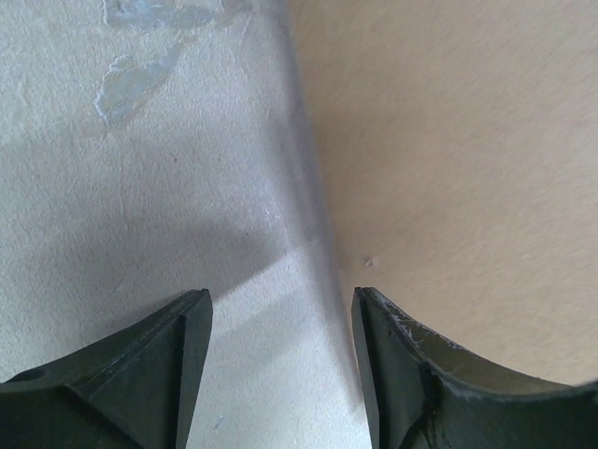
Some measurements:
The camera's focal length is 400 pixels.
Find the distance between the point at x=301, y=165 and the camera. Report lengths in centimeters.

Estimated at 16.3 centimetres.

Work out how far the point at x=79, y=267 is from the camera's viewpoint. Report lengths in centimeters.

Roughly 12.3 centimetres.

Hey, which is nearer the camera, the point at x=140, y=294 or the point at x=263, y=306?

The point at x=140, y=294 sits closer.

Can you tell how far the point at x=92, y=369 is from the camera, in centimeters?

I'd say 7.4 centimetres.

